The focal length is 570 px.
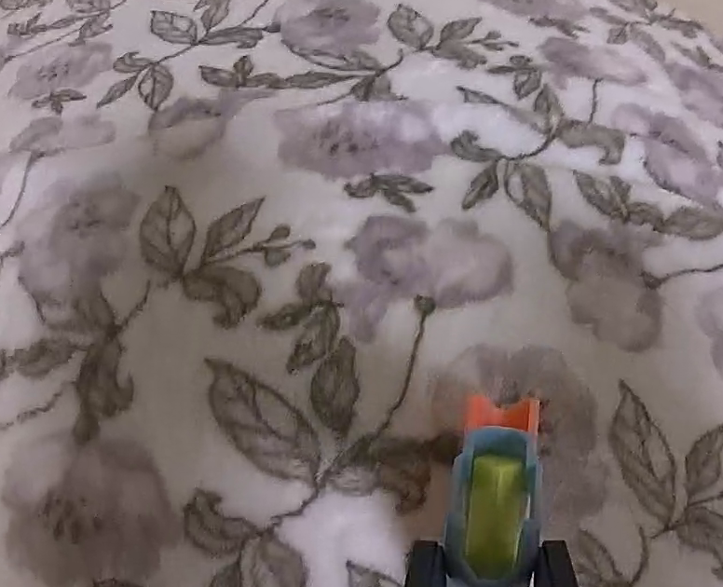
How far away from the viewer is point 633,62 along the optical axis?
31.9cm

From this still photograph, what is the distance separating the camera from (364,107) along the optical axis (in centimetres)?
26.4

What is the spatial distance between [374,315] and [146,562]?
0.402 feet

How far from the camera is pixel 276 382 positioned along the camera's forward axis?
0.204 metres

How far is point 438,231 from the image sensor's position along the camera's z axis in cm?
24.0

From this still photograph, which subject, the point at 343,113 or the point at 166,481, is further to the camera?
the point at 343,113

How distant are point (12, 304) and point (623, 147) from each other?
0.294m

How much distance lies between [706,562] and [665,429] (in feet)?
0.183

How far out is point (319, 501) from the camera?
18.2 cm

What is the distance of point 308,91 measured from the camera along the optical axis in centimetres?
28.7

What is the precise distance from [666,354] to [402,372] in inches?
4.36

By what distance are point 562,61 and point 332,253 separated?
19.4 centimetres

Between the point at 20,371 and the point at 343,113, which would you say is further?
the point at 343,113

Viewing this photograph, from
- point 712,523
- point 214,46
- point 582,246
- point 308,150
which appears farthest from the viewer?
point 214,46

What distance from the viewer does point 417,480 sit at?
186 millimetres

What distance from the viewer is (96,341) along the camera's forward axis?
212 millimetres

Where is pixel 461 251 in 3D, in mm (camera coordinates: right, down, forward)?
(41, -18, 235)

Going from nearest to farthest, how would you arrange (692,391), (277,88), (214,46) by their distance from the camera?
(692,391) < (277,88) < (214,46)

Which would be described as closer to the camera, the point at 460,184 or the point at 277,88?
the point at 460,184

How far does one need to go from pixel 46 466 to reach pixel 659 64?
39.9cm

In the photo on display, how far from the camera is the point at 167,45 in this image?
31.4 cm

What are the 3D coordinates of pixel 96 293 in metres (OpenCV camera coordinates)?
(-0.112, -0.005, 0.223)

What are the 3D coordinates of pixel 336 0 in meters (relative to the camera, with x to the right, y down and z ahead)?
(-0.025, -0.190, 0.338)
